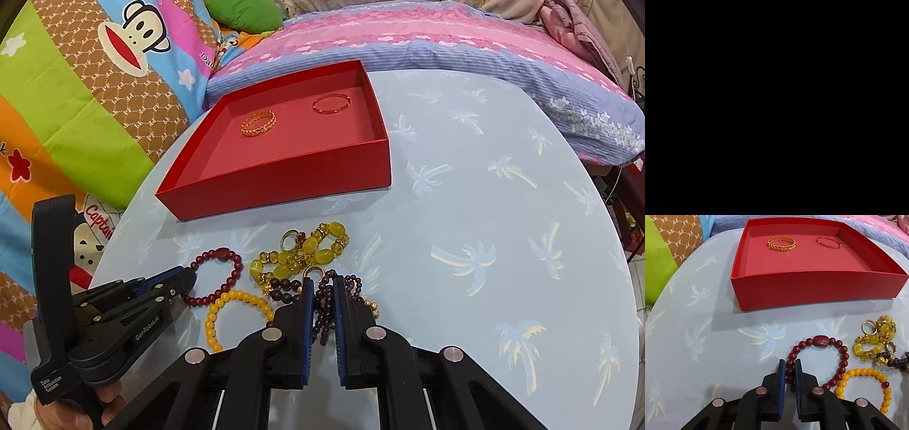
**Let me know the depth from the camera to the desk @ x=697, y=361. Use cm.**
13.0 cm or so.

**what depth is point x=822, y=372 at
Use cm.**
About 12.2 cm.

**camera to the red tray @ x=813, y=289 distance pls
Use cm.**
Maybe 14.5 cm.

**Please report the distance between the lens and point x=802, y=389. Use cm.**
7.8 cm or so.

